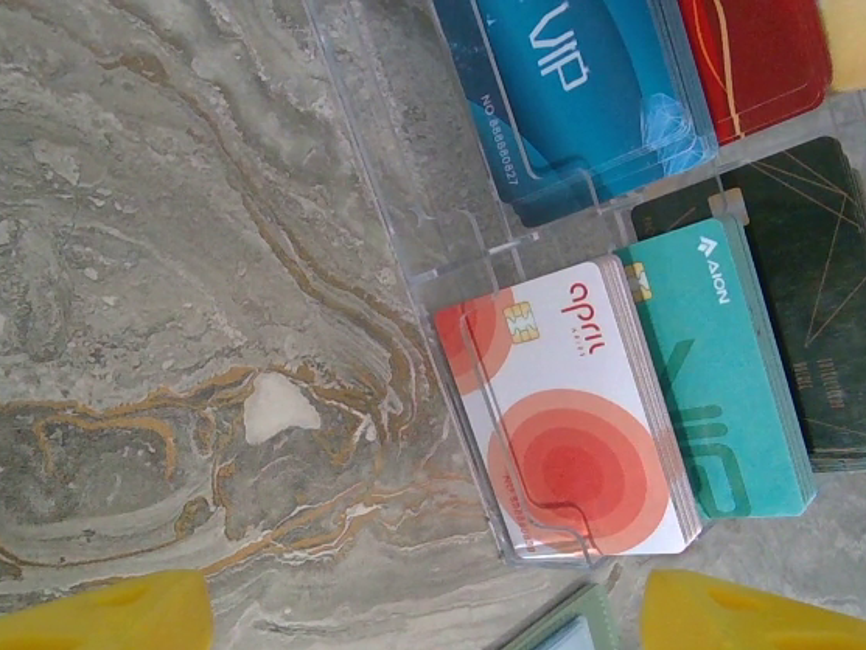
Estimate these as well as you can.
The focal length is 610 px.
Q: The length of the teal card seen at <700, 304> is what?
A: 8.1 centimeters.
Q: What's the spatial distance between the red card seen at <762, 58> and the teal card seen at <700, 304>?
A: 6.0 centimeters.
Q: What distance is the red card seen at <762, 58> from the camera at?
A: 14.5 centimeters.
